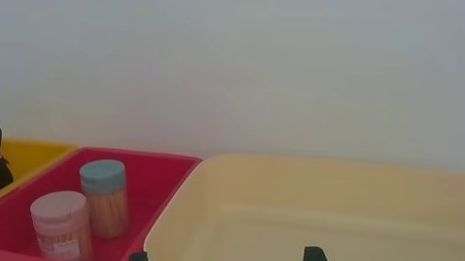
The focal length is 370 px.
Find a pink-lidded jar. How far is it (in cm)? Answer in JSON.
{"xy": [61, 212], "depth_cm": 33.0}
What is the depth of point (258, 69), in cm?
47.6
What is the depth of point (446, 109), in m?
0.443
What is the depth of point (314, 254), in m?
0.160
